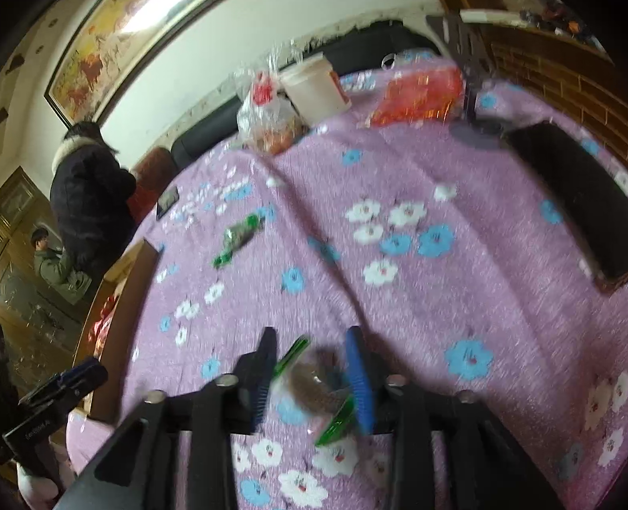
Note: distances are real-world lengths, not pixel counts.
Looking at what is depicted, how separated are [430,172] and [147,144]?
2243 mm

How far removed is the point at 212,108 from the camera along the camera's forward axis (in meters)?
1.43

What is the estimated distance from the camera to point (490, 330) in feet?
0.30

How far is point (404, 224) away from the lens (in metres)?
0.16

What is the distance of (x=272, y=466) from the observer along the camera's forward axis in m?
0.10

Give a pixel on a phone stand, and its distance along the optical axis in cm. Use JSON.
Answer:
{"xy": [472, 95], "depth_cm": 16.1}

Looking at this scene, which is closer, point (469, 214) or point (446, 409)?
point (446, 409)

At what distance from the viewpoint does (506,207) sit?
125mm

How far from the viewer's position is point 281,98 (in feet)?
1.06

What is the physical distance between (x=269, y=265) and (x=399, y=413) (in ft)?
0.52

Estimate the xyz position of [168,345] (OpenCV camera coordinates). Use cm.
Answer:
(-14.6, 8.9, 20.4)

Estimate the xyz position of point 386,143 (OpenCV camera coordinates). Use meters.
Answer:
(0.076, -0.117, 0.229)

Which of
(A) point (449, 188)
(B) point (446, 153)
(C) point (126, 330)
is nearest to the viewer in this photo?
(A) point (449, 188)

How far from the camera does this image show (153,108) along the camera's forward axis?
1365mm

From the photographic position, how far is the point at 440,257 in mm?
131

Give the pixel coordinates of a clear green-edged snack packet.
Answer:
[314, 389]

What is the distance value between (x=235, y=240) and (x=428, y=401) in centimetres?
21.6

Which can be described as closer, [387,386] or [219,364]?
[387,386]

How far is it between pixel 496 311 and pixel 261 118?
0.36 metres

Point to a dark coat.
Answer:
[90, 203]
